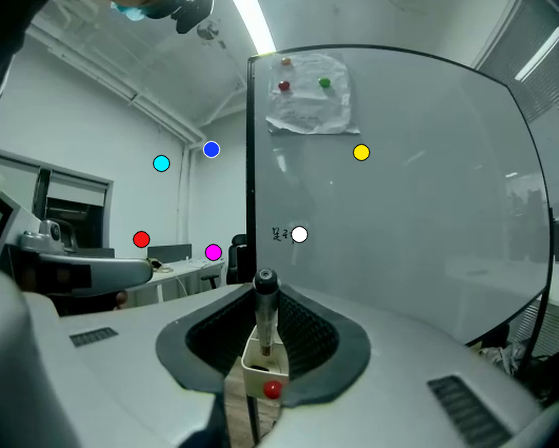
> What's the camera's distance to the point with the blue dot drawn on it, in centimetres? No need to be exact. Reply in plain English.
252 centimetres.
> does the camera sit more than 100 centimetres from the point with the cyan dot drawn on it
yes
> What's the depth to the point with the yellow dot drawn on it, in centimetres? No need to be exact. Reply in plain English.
The point with the yellow dot drawn on it sits about 29 centimetres away.
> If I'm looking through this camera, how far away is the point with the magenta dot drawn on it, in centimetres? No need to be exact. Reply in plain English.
That's 240 centimetres.
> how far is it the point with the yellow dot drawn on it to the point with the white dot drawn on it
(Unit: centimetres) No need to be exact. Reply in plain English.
About 21 centimetres apart.
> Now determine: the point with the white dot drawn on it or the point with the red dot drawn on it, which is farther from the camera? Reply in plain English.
That would be the point with the red dot drawn on it.
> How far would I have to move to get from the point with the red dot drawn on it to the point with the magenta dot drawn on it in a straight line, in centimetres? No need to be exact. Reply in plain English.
The distance is about 107 centimetres.
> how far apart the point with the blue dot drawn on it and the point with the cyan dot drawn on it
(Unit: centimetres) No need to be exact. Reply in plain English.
My estimate is 92 centimetres.
